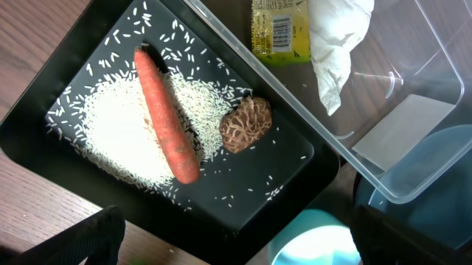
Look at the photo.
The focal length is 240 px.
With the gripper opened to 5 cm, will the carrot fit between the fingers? Yes.
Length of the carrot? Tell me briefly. Approximately 13.2 cm.
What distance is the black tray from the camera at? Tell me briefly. I'd say 30.8 cm.
